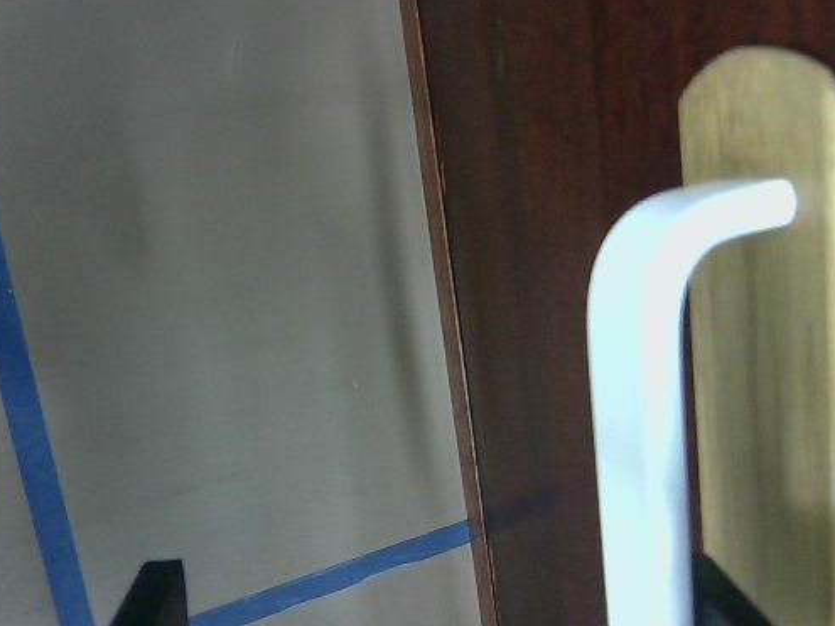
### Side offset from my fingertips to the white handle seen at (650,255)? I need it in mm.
Roughly 34 mm to the right for the white handle seen at (650,255).

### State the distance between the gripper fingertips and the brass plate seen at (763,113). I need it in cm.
Close to 10.8 cm.

